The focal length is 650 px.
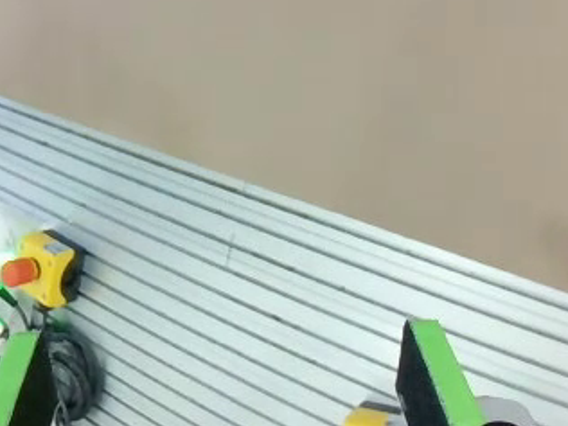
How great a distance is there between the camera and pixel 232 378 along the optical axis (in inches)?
29.73

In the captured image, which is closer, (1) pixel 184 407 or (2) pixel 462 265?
(2) pixel 462 265

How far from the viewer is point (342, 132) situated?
50.5 centimetres

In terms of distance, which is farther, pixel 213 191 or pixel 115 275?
pixel 115 275

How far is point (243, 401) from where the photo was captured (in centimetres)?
75.2

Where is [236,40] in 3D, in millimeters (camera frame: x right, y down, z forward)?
(-39, -146, 538)

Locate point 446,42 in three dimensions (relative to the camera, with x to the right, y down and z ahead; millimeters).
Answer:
(120, -122, 456)

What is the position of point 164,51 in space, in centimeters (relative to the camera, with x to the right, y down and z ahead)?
(-10.8, -14.7, 57.4)

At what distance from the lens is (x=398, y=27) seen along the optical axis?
47.1cm

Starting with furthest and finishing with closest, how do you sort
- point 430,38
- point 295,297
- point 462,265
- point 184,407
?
point 184,407
point 295,297
point 462,265
point 430,38

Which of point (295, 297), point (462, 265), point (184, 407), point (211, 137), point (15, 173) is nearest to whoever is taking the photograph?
point (211, 137)

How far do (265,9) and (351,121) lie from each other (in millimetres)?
120

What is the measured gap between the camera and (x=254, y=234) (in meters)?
0.717

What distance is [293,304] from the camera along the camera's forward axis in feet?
2.309

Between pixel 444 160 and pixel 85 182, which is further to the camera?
pixel 85 182

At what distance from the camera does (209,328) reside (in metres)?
0.762

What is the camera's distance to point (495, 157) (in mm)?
453

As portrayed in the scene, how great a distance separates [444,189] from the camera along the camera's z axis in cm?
47.4

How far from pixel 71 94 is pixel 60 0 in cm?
10.2

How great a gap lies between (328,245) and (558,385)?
27.4 cm

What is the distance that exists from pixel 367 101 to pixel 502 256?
15.4 cm

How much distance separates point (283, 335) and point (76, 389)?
0.336 m

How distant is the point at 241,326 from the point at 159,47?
0.332 meters
